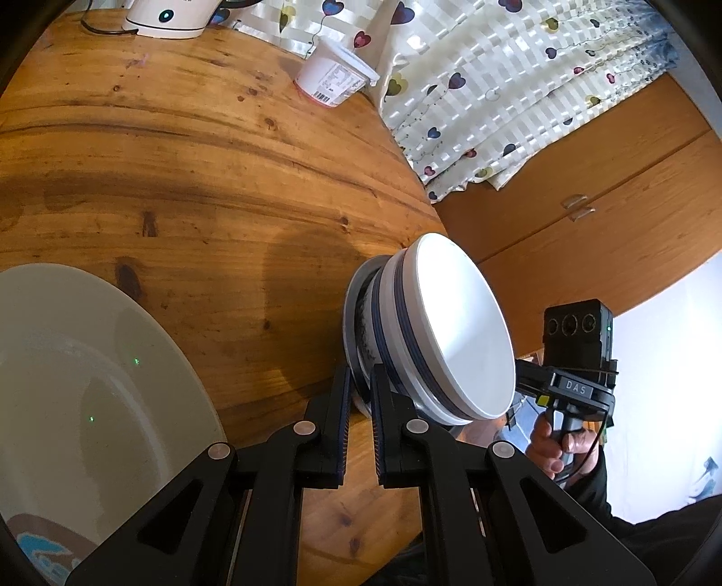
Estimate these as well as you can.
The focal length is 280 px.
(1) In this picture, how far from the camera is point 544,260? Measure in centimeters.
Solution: Looks like 83.6cm.
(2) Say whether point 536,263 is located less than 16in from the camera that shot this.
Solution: No.
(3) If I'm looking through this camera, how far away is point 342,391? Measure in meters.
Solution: It's roughly 0.097m from the lens.
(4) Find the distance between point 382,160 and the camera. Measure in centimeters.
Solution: Around 40.2cm.
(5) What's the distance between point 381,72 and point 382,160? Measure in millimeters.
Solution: About 291mm.
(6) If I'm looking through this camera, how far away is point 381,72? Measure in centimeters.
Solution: Roughly 46.0cm from the viewpoint.
